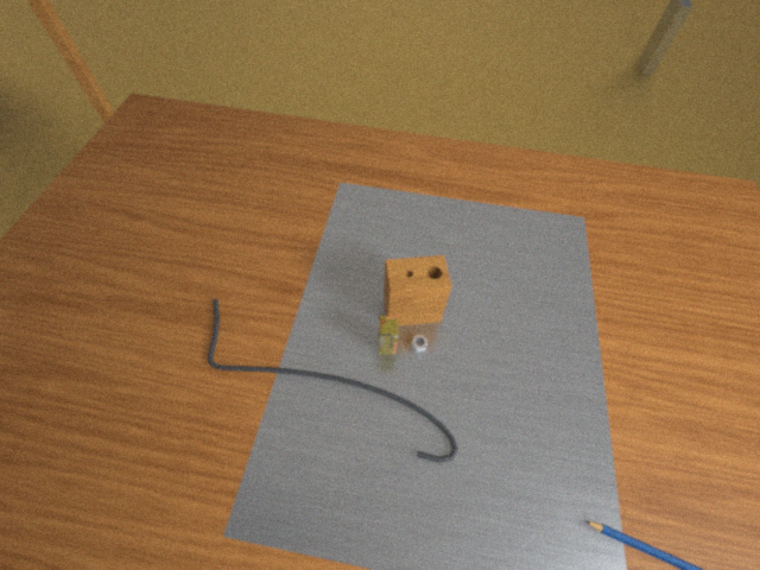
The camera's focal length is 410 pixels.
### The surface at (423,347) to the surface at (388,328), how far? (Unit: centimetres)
6.0 cm

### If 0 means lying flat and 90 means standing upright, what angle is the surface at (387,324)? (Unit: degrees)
0°

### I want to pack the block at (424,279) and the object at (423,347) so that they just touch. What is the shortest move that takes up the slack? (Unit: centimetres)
1.8 cm

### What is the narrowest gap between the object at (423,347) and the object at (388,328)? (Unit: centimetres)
1.8 cm

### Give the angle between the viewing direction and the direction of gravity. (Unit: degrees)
33°

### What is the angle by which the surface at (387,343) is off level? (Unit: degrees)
90°

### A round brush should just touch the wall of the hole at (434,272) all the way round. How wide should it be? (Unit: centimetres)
1.6 cm

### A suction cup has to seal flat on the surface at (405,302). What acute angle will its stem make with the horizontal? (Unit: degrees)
0°

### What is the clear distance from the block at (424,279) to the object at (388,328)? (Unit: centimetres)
1.3 cm

